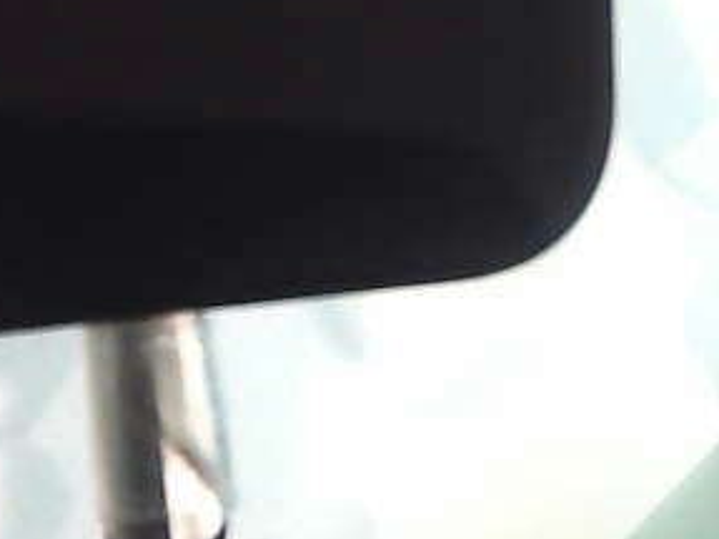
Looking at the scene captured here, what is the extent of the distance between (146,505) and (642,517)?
0.257m

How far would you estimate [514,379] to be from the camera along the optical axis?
0.296 metres

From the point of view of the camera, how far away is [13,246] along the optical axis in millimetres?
75

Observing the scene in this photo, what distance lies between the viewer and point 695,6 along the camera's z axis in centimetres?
37.0

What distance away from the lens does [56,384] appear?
217 mm

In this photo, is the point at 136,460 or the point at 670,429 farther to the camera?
the point at 670,429

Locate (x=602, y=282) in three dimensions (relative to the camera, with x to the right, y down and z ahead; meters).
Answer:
(0.067, 0.003, 0.322)

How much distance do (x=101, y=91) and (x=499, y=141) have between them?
30 millimetres

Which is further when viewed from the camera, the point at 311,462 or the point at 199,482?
the point at 311,462

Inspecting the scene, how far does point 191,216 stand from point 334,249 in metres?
0.011

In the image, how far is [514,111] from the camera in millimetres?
86

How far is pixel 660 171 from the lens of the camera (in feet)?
1.135

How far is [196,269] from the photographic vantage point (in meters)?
0.081

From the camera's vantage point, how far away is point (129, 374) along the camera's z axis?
0.090 meters

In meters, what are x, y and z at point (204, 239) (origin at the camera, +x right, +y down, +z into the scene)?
(-0.011, -0.002, 0.080)

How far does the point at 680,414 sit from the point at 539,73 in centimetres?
26.9

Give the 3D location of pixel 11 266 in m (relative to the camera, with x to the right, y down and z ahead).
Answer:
(-0.023, 0.000, 0.076)

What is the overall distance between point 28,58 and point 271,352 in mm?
181

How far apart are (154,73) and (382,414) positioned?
0.199 meters

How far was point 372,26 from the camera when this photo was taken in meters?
0.080

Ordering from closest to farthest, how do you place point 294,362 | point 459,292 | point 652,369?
point 294,362 < point 459,292 < point 652,369

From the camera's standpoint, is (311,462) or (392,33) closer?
(392,33)

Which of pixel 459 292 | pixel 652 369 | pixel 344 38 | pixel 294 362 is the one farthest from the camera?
pixel 652 369
